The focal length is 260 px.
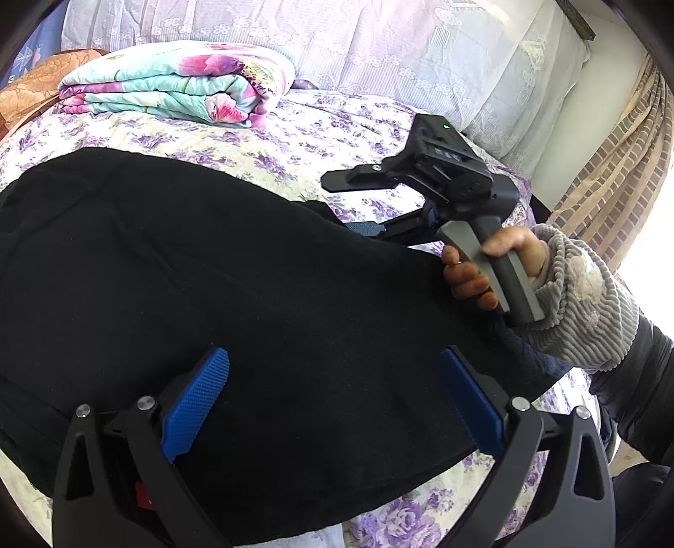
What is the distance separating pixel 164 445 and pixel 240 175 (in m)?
0.228

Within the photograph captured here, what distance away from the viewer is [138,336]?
3.71 inches

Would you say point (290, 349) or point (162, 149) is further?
point (162, 149)

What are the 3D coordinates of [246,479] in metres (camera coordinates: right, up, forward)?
(-0.038, -0.087, 0.081)

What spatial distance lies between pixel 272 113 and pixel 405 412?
22.17 inches

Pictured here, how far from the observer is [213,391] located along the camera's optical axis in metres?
0.090

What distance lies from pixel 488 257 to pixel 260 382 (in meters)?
0.185

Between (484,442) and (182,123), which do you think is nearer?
(484,442)

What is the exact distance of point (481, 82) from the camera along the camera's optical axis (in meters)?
0.568

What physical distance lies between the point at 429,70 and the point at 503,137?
0.408 metres

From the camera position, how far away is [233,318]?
11.8 centimetres

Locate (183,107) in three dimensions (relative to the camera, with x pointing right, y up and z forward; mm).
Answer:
(-223, 252, 275)

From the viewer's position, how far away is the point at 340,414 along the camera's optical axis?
0.115 m

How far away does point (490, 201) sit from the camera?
0.576 ft

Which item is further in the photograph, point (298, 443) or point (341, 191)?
point (341, 191)

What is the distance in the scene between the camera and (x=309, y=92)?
590mm

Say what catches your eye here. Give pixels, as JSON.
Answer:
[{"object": "black pants", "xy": [211, 274]}]

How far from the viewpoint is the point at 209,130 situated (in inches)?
11.08
